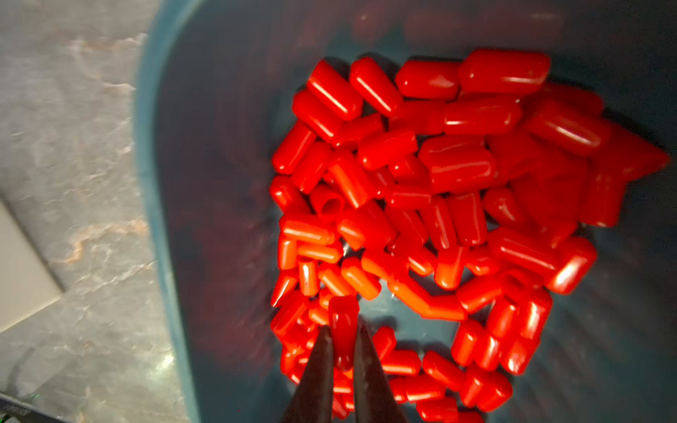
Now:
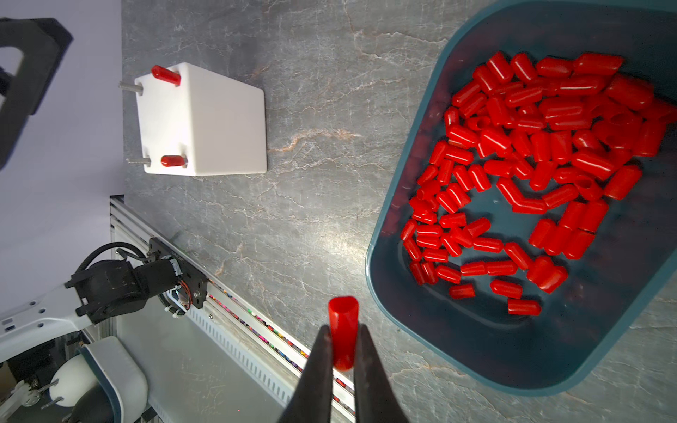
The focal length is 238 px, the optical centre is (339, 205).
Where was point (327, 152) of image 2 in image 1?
[134, 256]
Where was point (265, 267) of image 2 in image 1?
[134, 408]
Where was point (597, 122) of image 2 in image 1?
[517, 175]
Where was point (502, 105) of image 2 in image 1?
[358, 169]
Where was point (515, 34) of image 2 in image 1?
[330, 28]
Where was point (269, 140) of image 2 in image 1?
[40, 249]
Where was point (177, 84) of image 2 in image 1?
out of view
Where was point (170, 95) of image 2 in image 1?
out of view
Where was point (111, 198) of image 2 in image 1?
out of view
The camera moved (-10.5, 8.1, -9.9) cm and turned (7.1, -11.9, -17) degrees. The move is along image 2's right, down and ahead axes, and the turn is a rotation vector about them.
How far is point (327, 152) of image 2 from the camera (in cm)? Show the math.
Same point in image 1: (134, 256)
Lens distortion: small
With the camera's turn undone = (134, 256) rotated by (-7.1, 11.9, 17) degrees = (196, 229)
Disparity in x = 196 - 327 = -131 px
Pixels from centre = 196 - 339 = -143 px
Depth = (focal length * move right - pixels from centre * move ahead) / disparity = (238 * (-10.5) - (-143) * (-9.9)) / (-131) = (-2499 - 1415.7) / (-131) = -3914.7 / (-131) = 29.9 cm
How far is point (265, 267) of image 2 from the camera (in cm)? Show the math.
Same point in image 1: (134, 408)
Lens distortion: small, but non-square pixels can throw off triangulation
Estimated depth: about 38.2 cm
